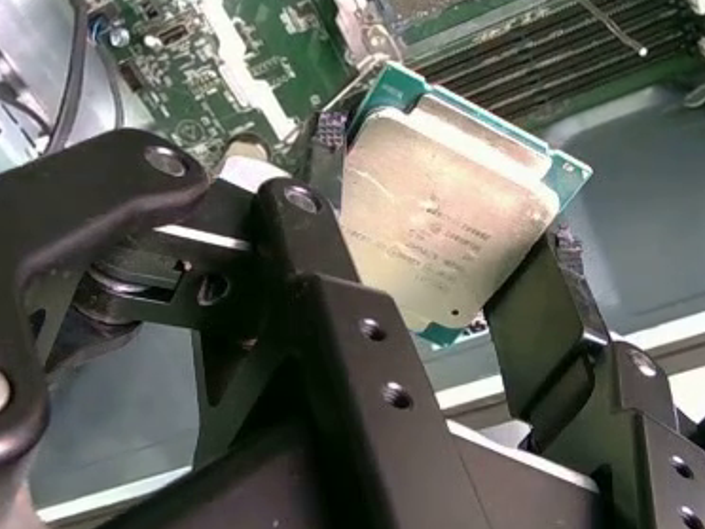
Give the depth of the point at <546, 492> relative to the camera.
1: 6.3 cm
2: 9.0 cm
2
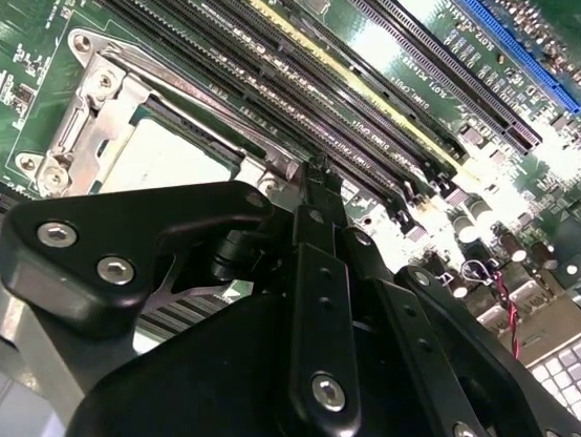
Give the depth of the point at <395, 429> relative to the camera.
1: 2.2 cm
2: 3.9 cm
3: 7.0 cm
3
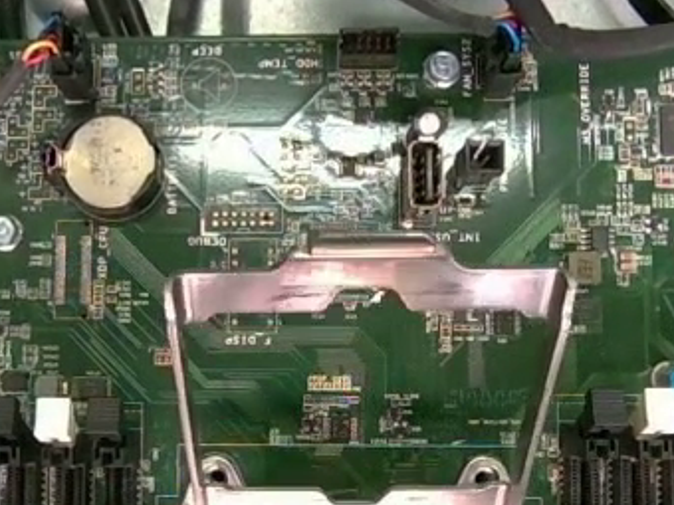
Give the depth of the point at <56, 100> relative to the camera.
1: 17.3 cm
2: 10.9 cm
1
